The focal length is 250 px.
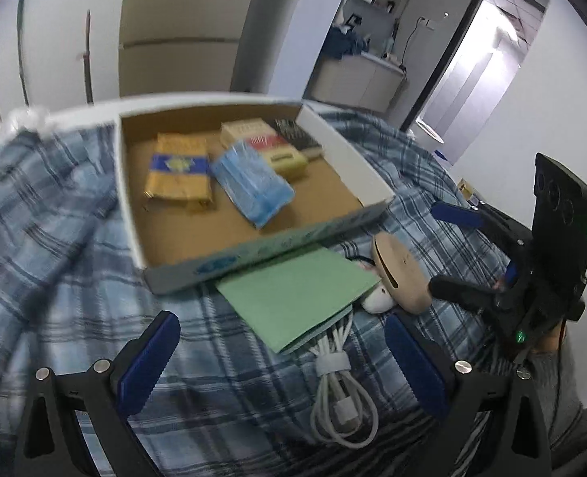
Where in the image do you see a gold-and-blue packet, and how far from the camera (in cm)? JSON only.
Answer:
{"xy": [178, 171], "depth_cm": 18.9}

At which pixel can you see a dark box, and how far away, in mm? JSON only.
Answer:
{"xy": [297, 134], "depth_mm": 284}

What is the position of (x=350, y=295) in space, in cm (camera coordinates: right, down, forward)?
(3.9, 3.9, 16.4)

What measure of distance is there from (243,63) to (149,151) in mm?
1449

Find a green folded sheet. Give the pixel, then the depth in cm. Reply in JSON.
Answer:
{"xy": [295, 292], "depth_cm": 16.0}

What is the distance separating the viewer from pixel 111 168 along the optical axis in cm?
19.2

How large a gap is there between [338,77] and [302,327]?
5.112ft

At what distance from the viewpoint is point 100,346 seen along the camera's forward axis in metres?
0.110

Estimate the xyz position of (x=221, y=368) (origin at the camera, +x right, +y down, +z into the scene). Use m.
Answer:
(-0.044, 0.080, 0.133)

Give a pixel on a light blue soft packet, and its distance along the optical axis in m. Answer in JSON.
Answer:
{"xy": [253, 187], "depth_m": 0.196}

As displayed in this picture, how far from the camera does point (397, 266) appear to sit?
17.9 cm

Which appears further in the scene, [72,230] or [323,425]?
[72,230]

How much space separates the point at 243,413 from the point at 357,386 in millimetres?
73

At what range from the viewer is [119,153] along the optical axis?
5.98 inches

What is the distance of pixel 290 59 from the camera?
3.481 ft

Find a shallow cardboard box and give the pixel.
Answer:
[242,236]

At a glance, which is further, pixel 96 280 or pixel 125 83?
pixel 125 83

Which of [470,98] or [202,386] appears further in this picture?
[470,98]

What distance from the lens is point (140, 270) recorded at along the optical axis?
0.112 m

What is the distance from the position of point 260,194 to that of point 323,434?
181mm

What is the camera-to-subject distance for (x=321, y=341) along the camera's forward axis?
0.152 metres

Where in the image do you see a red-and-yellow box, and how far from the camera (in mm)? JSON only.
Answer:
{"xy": [267, 143], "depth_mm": 250}

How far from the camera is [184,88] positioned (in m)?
0.878
